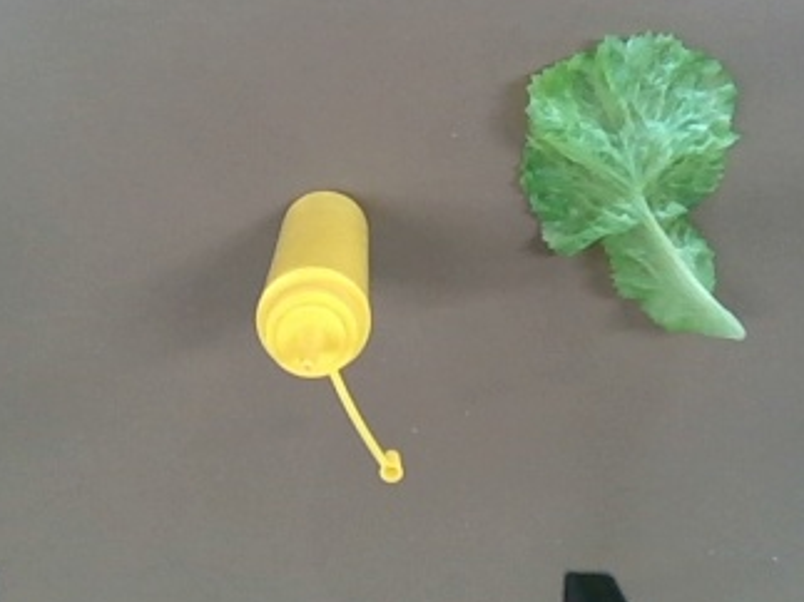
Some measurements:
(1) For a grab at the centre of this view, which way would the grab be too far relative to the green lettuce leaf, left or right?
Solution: left
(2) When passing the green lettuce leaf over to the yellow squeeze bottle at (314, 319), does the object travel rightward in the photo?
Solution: no
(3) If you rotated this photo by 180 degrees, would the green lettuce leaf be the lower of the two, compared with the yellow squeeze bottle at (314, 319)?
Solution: yes
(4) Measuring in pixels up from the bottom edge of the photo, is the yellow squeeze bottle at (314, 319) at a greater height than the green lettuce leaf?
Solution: no
